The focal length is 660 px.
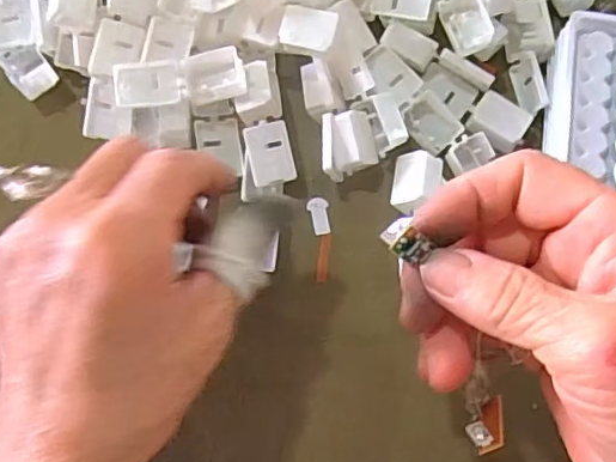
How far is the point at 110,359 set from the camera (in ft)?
0.636

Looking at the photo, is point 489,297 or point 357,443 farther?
point 357,443

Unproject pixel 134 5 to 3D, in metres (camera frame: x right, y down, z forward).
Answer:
(-0.077, -0.100, 0.296)

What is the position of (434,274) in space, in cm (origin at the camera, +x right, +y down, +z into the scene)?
(4.0, 1.4, 20.7)

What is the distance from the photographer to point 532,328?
185mm

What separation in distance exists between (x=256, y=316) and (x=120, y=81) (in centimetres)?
11.8

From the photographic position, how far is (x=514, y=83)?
1.030ft

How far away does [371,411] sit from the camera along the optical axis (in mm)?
282

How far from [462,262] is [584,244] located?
3.6 centimetres

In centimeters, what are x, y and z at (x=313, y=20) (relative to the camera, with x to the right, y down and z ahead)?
(0.3, -8.8, 27.9)

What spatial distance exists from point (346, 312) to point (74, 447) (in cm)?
13.2

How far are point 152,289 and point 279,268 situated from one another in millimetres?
100

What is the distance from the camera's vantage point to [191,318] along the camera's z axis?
0.215 metres

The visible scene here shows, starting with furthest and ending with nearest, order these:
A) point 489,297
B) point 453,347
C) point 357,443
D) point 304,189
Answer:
point 304,189 > point 357,443 > point 453,347 > point 489,297

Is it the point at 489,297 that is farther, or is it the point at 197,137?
the point at 197,137

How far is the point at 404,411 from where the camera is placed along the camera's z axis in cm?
28.2

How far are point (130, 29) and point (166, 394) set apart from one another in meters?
0.170

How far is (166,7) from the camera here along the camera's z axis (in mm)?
297

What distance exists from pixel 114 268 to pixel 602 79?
0.712ft

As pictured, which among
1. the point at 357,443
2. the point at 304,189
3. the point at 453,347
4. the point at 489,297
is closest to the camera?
the point at 489,297

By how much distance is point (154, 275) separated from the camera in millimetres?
201

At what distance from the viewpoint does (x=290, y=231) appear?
0.979ft

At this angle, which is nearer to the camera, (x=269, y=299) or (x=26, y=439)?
(x=26, y=439)
